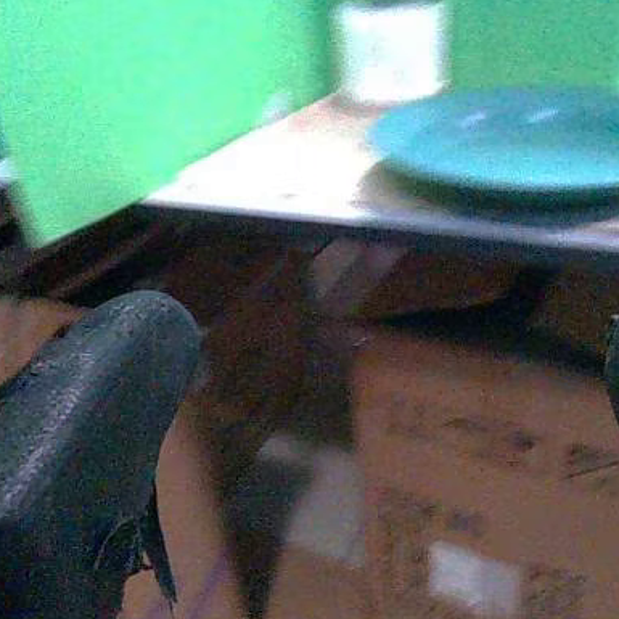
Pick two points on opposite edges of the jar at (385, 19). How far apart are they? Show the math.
Actual span ≈ 10.5 cm
Endpoints: (333, 20), (446, 18)
Span in the image = √((446 - 333)² + (20 - 18)²) = 113 px
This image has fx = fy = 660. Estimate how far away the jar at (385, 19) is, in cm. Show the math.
Distance = focal length × actual span / span in the image = 660 × 10.5 / 113 = 61.3 cm
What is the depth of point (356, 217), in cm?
43.6
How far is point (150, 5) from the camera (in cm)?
46.1
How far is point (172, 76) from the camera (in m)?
0.492
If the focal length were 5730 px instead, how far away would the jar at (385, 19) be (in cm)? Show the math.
Distance = focal length × actual span / span in the image = 5730 × 10.5 / 113 = 532.4 cm
